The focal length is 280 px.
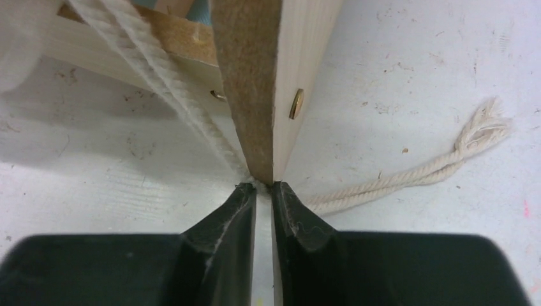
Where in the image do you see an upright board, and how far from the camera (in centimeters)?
(255, 83), 6.3 centimeters

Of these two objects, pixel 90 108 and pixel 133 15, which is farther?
pixel 90 108

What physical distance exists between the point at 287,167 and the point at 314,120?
0.042m

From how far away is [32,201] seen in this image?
0.193 m

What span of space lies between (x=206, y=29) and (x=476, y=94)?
0.730 feet

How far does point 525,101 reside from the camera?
0.211 m

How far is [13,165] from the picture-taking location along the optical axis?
0.202 m

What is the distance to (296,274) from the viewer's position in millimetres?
51

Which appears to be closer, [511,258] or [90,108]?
[511,258]

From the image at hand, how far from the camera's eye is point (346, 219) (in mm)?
186

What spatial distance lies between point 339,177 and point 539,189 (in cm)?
13.8

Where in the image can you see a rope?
[408,179]

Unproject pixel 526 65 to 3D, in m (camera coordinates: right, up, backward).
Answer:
(0.208, 0.070, -0.221)

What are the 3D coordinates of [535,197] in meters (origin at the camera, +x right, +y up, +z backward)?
(0.184, -0.031, -0.188)

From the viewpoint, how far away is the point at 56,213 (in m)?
0.190

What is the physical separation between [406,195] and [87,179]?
22.6 cm

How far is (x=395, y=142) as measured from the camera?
0.203m

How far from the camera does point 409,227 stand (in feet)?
0.601
